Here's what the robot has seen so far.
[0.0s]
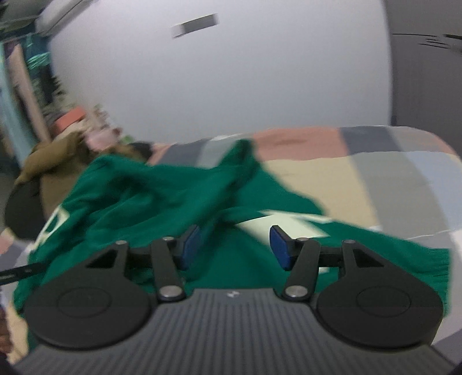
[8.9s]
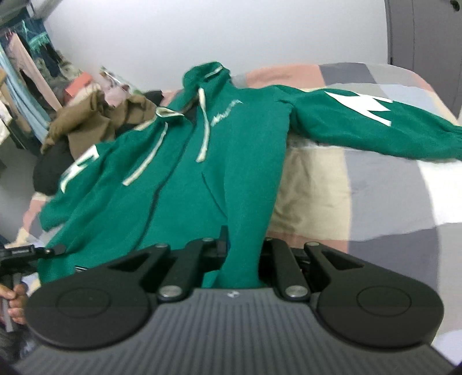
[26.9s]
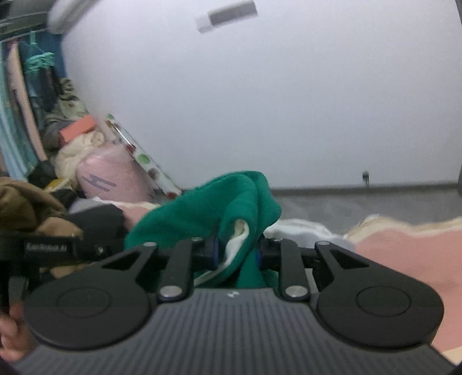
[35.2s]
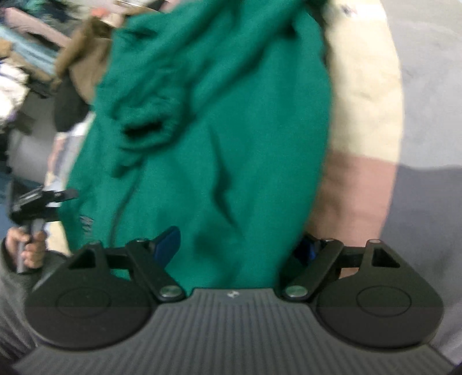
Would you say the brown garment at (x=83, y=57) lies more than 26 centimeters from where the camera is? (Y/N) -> Y
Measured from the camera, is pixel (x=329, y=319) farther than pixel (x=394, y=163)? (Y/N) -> N
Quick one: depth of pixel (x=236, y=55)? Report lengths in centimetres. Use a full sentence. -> Pixel (x=236, y=55) appears at a camera distance of 21.0 centimeters.
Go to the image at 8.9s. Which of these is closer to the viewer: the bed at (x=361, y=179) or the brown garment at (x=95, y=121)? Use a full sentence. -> Of the two, the bed at (x=361, y=179) and the brown garment at (x=95, y=121), the one nearest the camera is the bed.
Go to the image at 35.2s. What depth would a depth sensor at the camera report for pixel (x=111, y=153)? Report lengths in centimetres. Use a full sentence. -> Seen from the camera, pixel (x=111, y=153) lies at a depth of 26.9 centimeters.
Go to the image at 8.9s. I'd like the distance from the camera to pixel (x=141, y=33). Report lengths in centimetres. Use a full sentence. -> Looking through the camera, pixel (x=141, y=33) is about 134.8 centimeters away.
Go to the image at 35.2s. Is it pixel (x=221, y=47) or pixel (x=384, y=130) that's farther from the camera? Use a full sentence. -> For pixel (x=221, y=47) versus pixel (x=384, y=130), the deeper object is pixel (x=221, y=47).
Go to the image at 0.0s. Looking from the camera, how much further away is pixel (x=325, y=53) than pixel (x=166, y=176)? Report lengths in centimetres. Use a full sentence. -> The front-to-back separation from pixel (x=166, y=176) back to pixel (x=325, y=53) is 74.6 centimeters.
